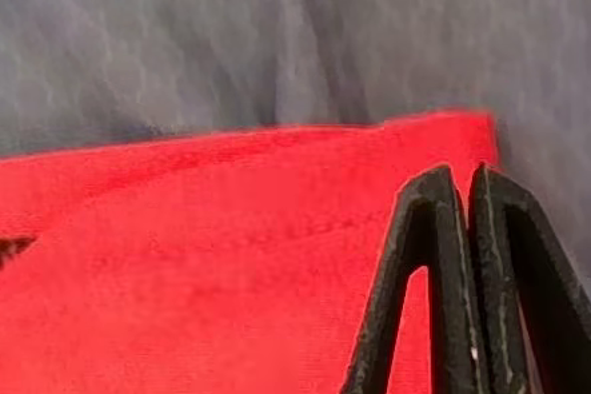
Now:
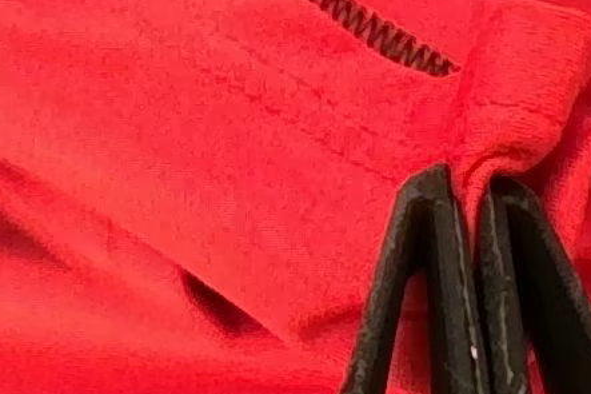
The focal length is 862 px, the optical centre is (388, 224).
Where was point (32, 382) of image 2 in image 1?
out of view
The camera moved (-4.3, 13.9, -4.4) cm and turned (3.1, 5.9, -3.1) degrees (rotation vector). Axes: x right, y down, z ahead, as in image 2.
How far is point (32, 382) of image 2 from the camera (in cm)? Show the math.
Match in image 1: out of view, so can't triangulate
Depth by eye ≈ 18.3 cm
